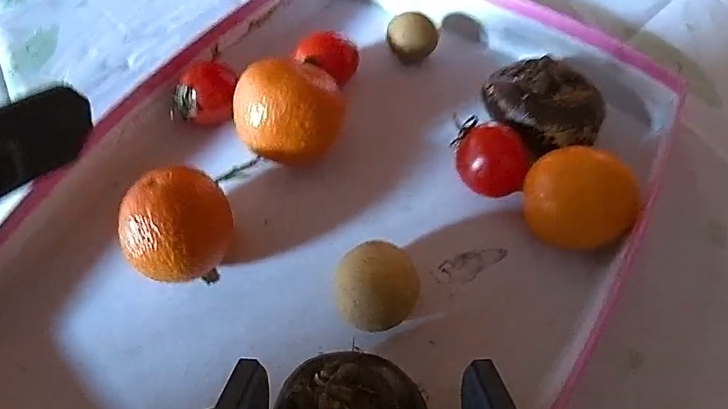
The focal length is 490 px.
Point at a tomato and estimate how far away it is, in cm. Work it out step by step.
Pixel: (491, 159)
Edge pixels: (475, 194), (502, 124)
Size in pixels = sqrt((502 - 475)^2 + (194 - 124)^2) = 75 px
Real size: about 2.6 cm
Depth = focal length * real size / size in pixels = 490 * 2.6 / 75 = 17.0 cm
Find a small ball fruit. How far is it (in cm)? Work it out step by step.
Pixel: (376, 284)
Edge pixels: (354, 247), (397, 325)
Size in pixels = sqrt((397 - 354)^2 + (325 - 247)^2) = 89 px
Real size: about 2.6 cm
Depth = focal length * real size / size in pixels = 490 * 2.6 / 89 = 14.3 cm
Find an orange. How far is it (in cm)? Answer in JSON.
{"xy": [582, 197], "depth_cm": 13.9}
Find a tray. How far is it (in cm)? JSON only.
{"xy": [612, 290], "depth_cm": 12.5}
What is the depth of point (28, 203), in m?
0.156
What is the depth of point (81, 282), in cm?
16.6
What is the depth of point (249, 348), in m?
0.152
